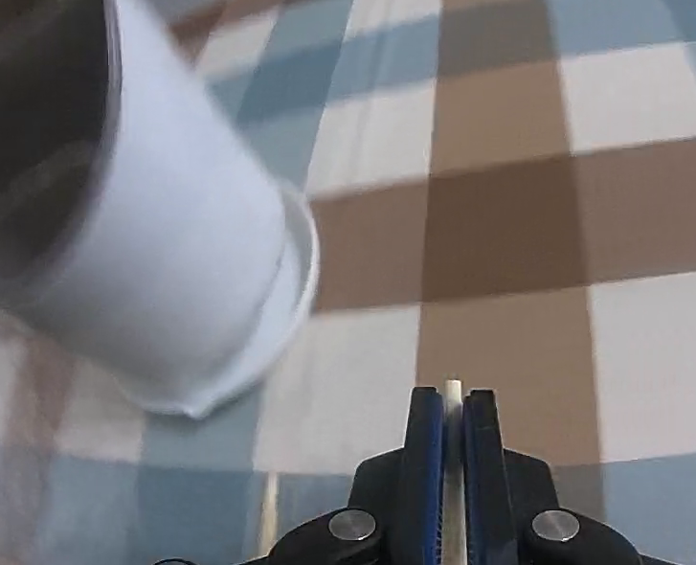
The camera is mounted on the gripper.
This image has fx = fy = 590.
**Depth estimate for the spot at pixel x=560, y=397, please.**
7 inches

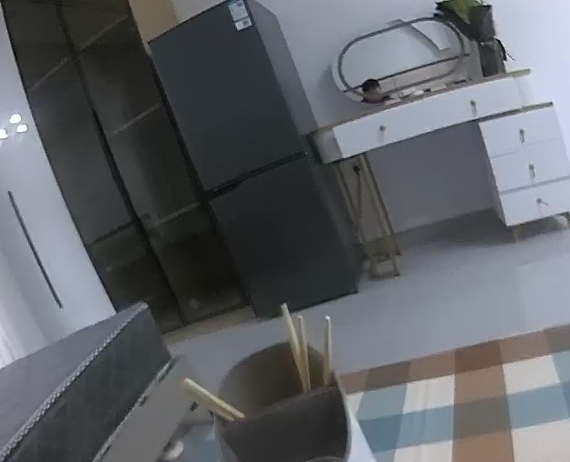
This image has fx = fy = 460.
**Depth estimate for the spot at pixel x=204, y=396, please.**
14 inches

